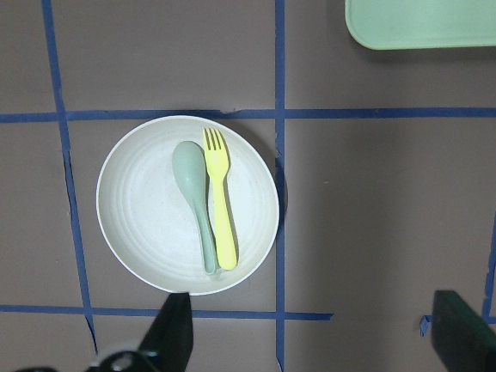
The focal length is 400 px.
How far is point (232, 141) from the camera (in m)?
0.422
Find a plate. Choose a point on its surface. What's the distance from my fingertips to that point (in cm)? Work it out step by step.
Where the fingertips would meet: at (311, 302), depth: about 15.9 cm
Plate: at (147, 223), depth: about 45.9 cm
Forward = object depth - fingertip depth = 45.9 - 15.9 = 30.0 cm
Right of the fingertips: about -16.5 cm
Down from the fingertips: about -1.7 cm
Straight-line distance = sqrt(forward^2 + right^2 + down^2) = sqrt(30.0^2 + (-16.5)^2 + (-1.7)^2) = 34.3 cm
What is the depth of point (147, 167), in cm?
44.2
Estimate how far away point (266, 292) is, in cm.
47.6
